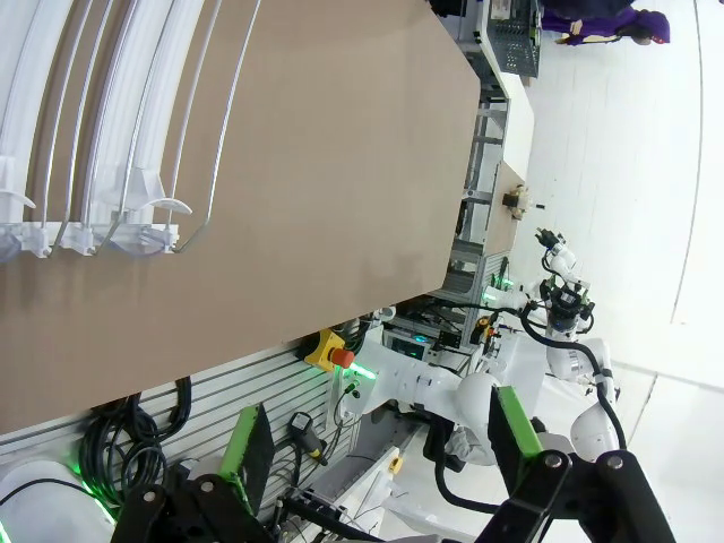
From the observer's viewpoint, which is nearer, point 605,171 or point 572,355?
point 572,355

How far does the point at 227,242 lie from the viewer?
39.7 cm

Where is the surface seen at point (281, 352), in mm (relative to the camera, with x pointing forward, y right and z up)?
(771, -172, -116)

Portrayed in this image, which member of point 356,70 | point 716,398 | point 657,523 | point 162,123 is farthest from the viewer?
point 716,398

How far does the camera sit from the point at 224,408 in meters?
0.660

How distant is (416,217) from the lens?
83.6 cm

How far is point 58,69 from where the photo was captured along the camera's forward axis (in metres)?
0.189

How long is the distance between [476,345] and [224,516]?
3244 mm

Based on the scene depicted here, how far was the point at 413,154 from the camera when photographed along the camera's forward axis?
742 millimetres

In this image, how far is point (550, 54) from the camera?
4.469 m

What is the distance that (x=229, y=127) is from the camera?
354mm

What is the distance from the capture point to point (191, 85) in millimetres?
299

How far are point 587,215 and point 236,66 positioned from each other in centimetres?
537.7

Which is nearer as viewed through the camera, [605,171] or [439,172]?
[439,172]

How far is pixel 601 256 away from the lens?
15.627 ft

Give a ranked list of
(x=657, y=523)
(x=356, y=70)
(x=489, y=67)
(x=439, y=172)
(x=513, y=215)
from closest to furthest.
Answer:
(x=657, y=523) < (x=356, y=70) < (x=439, y=172) < (x=489, y=67) < (x=513, y=215)

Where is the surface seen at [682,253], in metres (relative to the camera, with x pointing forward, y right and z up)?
(4.280, 4.132, 0.509)

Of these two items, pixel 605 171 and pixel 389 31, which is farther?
pixel 605 171

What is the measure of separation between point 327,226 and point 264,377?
34.2 centimetres

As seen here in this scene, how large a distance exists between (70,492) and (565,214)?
5500mm

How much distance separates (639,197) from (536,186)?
1.421 metres

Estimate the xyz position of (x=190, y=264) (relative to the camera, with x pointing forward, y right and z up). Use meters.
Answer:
(0.361, -0.169, 0.027)

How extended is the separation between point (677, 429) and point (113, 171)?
6.097m
